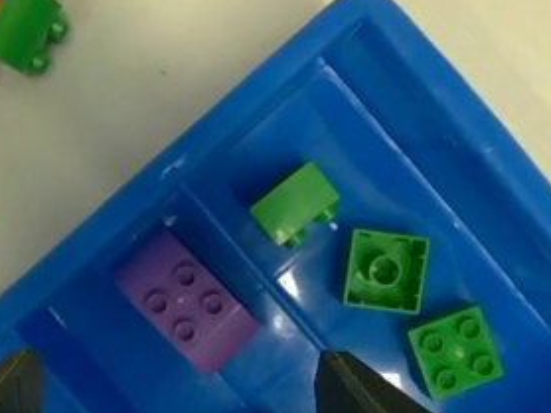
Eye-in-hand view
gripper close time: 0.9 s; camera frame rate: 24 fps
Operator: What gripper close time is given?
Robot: 0.9 s
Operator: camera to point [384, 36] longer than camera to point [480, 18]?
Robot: no
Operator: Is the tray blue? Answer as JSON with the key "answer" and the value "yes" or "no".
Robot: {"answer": "yes"}
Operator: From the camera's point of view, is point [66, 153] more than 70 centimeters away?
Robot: no
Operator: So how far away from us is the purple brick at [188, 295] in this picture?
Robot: 31.5 centimeters
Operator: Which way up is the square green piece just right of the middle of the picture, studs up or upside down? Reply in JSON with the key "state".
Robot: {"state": "upside down"}
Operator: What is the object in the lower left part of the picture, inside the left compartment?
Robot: A purple toy brick
